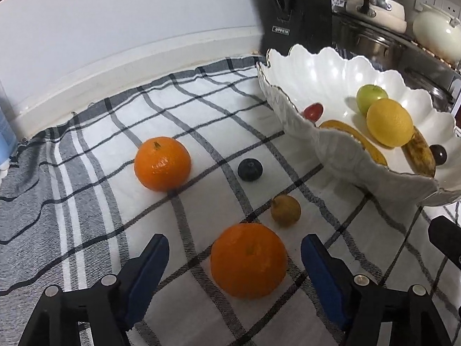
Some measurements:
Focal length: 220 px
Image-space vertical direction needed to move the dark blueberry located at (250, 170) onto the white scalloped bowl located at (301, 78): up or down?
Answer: up
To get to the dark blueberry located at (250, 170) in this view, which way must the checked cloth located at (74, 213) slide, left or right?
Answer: right
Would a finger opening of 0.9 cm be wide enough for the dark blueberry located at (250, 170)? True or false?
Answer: false
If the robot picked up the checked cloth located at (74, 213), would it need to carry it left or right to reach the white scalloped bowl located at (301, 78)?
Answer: right
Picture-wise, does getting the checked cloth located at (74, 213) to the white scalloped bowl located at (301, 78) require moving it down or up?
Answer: up
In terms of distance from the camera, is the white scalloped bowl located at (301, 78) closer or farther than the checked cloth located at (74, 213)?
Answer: farther
